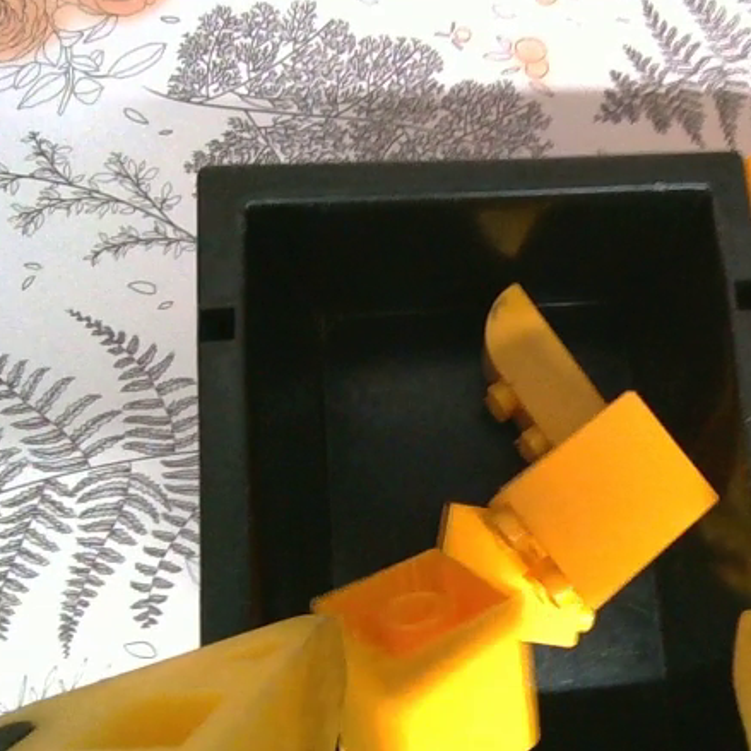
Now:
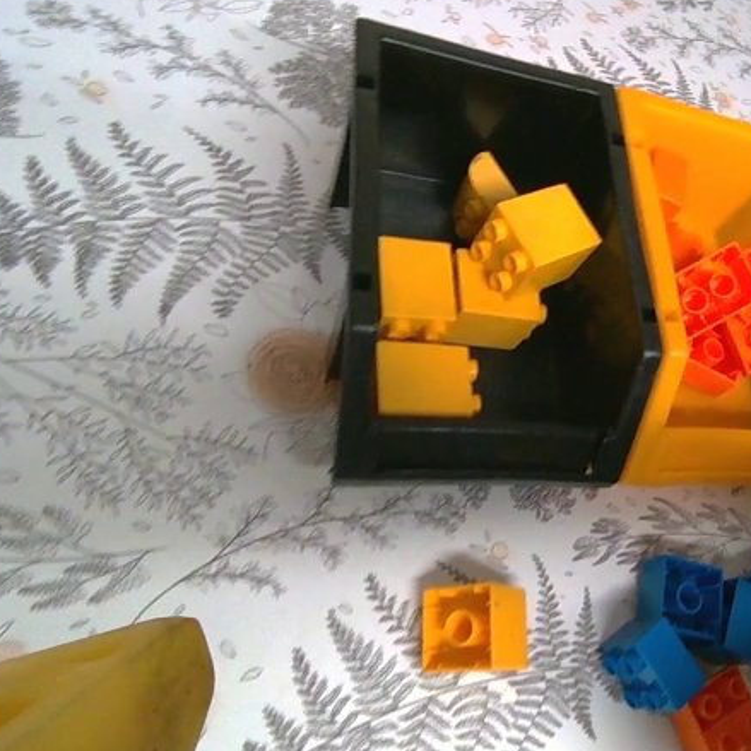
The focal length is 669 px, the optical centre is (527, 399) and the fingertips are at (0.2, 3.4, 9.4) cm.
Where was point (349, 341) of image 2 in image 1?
out of view
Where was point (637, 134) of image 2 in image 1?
out of view
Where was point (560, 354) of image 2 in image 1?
[667, 581]
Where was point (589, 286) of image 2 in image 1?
[709, 530]
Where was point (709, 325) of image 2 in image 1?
out of view
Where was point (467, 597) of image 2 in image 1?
out of view
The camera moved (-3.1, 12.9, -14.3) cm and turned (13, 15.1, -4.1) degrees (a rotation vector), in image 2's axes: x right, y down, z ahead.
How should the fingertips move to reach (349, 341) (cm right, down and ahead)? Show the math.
Match in image 1: out of view, so can't triangulate
Depth ~ 21.9 cm
Right of the camera = (x - centre x) * depth / focal length = (349 - 527) * 21.9 / 669 = -5.8 cm
Down from the camera = (y - centre y) * depth / focal length = (341 - 399) * 21.9 / 669 = -1.9 cm
From the fingertips = (right, down, depth) - fingertips = (-5.8, -1.9, 21.9) - (0.2, 3.4, 9.4) = (-6.0, -5.3, 12.5) cm
Would the fingertips close on that exact spot? no
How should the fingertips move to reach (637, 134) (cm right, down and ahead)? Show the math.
Match in image 1: out of view, so can't triangulate
Depth ~ 30.3 cm
Right of the camera = (x - centre x) * depth / focal length = (637 - 527) * 30.3 / 669 = 5.0 cm
Down from the camera = (y - centre y) * depth / focal length = (134 - 399) * 30.3 / 669 = -12.0 cm
From the fingertips = (right, down, depth) - fingertips = (5.0, -12.0, 30.3) - (0.2, 3.4, 9.4) = (4.8, -15.4, 20.9) cm
Would the fingertips close on that exact spot? no
